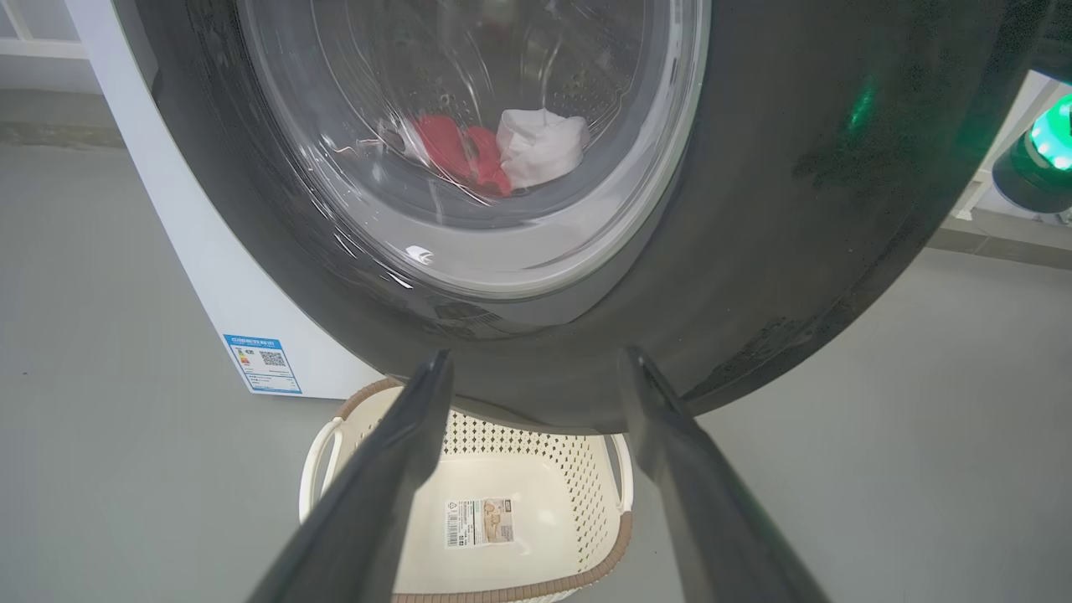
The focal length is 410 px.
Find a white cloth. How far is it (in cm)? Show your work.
Position in the image: (541, 139)
Opposite edges: (499, 149), (582, 147)
Span in the image = √((582 - 499)² + (149 - 147)²) = 83 px
Actual span ≈ 8.6 cm
Depth = focal length × actual span / span in the image = 410 × 8.6 / 83 = 42.5 cm
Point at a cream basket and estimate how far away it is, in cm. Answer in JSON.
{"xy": [541, 470], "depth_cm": 51.8}
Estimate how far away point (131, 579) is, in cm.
38.9
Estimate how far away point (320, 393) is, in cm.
54.5
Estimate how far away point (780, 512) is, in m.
0.508
